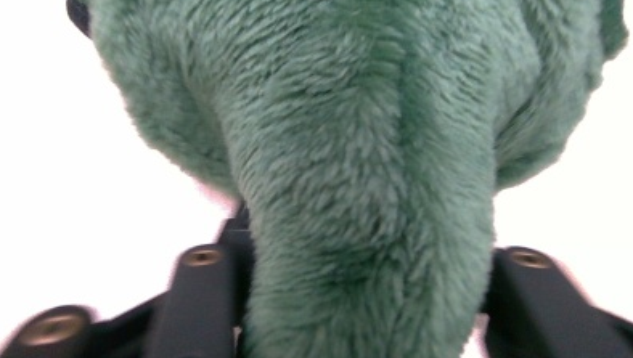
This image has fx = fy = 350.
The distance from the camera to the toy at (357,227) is 57 mm.
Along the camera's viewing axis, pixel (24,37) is 131 mm out.
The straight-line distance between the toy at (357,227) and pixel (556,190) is 104 mm.
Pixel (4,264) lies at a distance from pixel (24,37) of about 86 mm.
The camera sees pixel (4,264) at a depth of 108 mm.
